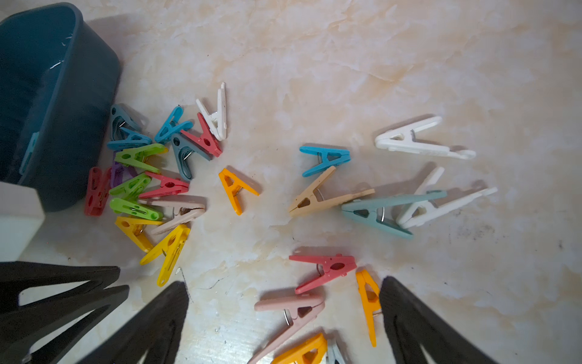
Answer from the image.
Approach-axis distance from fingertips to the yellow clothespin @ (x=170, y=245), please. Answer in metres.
0.094

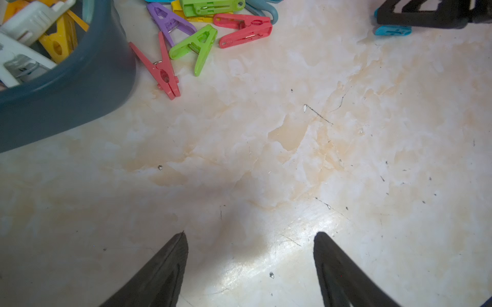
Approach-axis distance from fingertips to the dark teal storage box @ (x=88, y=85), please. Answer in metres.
0.039

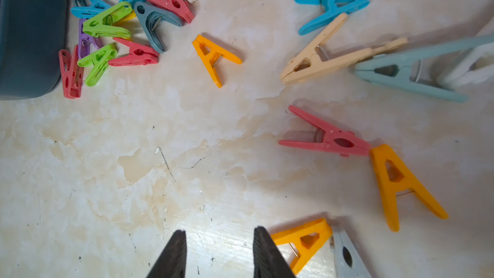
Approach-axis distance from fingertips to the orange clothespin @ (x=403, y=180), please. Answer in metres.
0.042

